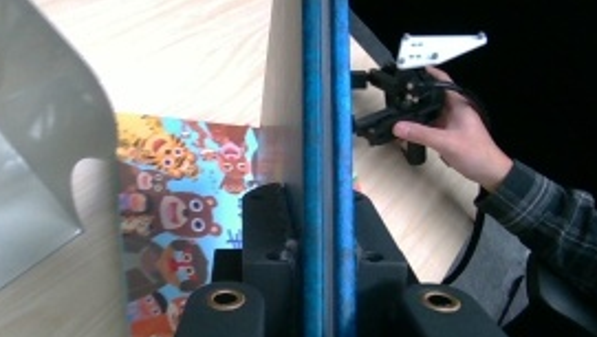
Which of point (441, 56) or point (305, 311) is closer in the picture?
point (305, 311)

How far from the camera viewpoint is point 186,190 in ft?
1.335

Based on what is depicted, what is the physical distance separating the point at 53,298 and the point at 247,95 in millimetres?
298

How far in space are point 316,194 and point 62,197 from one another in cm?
34.8

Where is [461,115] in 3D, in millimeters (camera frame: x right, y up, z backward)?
(179, 58, -547)

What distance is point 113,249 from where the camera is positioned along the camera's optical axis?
382 millimetres

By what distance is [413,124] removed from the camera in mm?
543

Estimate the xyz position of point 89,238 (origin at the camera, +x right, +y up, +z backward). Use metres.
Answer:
(-0.171, -0.058, -0.376)

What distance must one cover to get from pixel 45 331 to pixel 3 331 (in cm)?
2.7

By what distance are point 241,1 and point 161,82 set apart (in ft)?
0.617

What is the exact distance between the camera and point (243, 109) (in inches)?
20.91

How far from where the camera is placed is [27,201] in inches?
14.35

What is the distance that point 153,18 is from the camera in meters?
0.526

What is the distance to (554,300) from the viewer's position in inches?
20.91

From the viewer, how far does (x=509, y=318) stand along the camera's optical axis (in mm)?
1522

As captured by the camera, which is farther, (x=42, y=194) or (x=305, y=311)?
(x=42, y=194)

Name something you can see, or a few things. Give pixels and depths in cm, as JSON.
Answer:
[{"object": "white metal bookend", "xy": [1, 148], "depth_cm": 37.3}]

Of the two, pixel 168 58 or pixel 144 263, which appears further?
pixel 168 58
